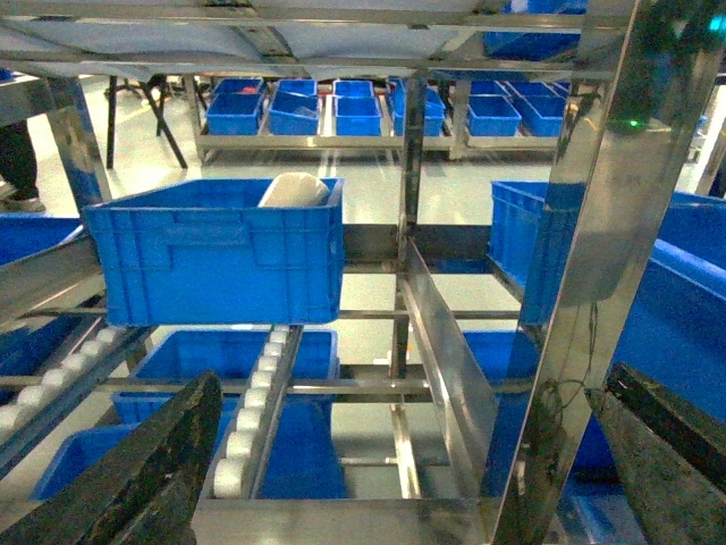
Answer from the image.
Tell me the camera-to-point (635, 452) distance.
roughly 3.6 inches

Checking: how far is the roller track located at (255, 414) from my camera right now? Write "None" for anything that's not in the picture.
roughly 17.5 inches

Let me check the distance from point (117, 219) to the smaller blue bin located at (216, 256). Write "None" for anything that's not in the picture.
roughly 5.0 inches

